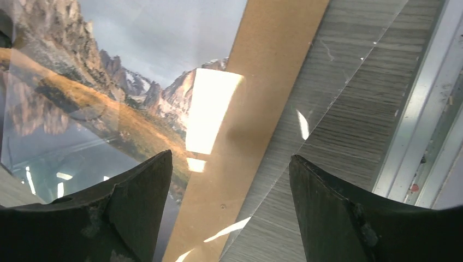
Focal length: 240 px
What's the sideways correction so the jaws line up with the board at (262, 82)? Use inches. It's 0.9 in to the right.
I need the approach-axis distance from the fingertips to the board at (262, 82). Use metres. I'd say 0.046 m.
